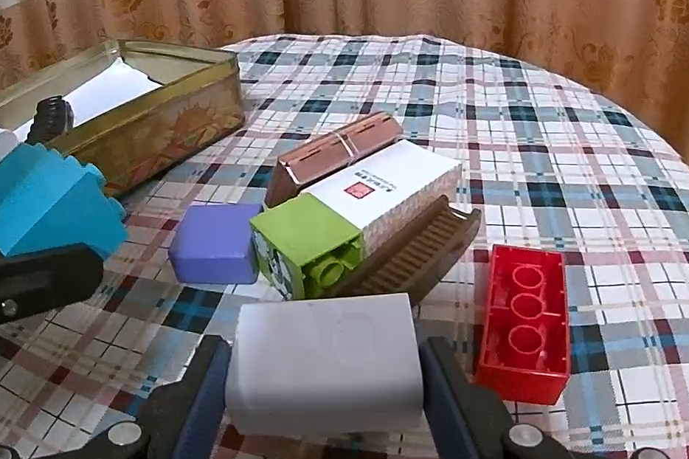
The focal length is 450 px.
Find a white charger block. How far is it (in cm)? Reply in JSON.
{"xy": [324, 363], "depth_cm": 11.3}
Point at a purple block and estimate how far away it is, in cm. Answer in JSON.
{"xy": [217, 245], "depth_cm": 19.7}
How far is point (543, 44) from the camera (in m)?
0.570
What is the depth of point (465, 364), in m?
0.160
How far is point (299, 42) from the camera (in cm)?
46.9
